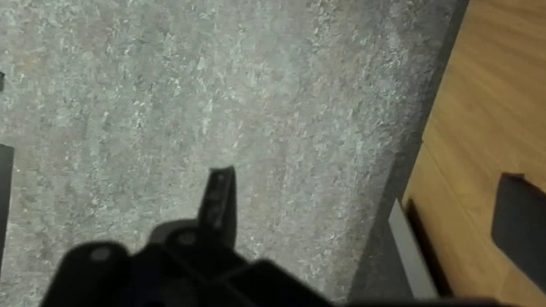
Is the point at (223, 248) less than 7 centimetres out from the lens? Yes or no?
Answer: No
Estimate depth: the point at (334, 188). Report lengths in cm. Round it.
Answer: Depth: 100 centimetres.
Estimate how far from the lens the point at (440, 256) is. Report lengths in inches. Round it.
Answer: Its depth is about 25 inches.
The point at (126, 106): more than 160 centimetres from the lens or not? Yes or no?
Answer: No
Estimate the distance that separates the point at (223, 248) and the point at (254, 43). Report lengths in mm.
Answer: The distance is about 810 millimetres.
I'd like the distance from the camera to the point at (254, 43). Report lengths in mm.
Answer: Depth: 892 millimetres.
